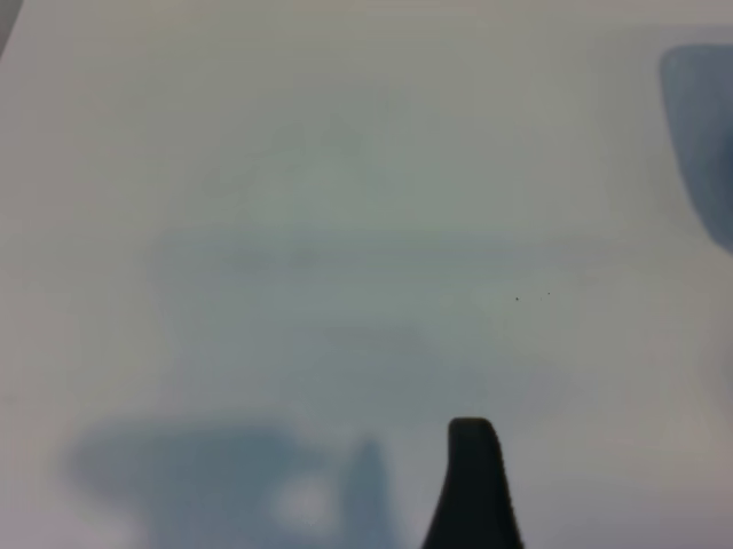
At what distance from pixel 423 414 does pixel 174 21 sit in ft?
1.085

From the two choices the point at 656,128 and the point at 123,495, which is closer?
the point at 123,495

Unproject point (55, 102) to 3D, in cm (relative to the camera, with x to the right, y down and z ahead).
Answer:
(-21.2, -10.5, 39.7)

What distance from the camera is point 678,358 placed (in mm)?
338

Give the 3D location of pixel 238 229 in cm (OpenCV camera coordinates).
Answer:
(-8.3, -1.8, 36.4)

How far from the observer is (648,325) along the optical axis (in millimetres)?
347

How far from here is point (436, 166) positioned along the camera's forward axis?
394 mm

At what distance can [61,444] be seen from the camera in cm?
30.4

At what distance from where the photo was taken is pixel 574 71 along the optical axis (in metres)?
0.438

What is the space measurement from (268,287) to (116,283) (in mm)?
87

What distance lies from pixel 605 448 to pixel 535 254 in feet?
0.386

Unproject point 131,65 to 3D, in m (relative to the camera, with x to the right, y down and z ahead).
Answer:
(-0.169, -0.135, 0.414)

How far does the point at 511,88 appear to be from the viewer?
42.7cm

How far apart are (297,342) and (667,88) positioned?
0.325m

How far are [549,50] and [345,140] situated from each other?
0.574 ft

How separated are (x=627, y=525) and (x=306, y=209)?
24.7 centimetres

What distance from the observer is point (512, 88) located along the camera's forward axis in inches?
16.82

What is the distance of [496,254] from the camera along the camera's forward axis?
0.365 m

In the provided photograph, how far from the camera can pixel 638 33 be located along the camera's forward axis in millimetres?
458
